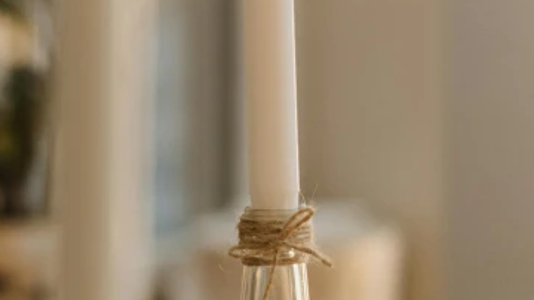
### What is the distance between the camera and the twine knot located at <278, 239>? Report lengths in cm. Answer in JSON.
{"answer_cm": 94.7}

